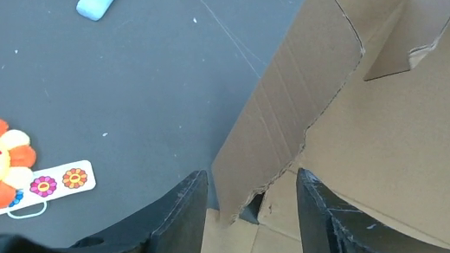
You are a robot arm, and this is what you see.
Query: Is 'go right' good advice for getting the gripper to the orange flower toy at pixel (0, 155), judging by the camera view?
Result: no
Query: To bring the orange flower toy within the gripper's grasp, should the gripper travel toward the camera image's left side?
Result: yes
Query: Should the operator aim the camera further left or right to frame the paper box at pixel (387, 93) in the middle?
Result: right
